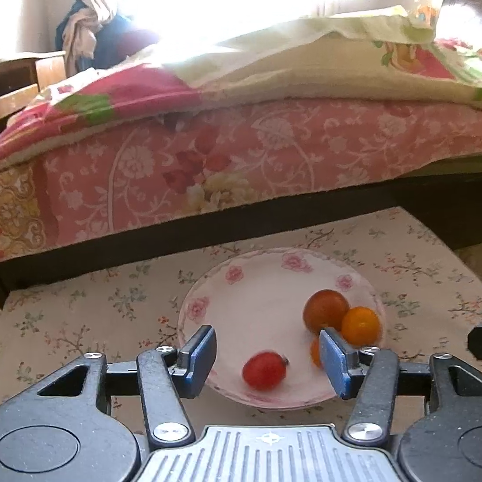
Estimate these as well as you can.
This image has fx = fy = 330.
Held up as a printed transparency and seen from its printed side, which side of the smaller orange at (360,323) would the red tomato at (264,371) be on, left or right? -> left
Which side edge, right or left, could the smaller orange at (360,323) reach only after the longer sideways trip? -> left
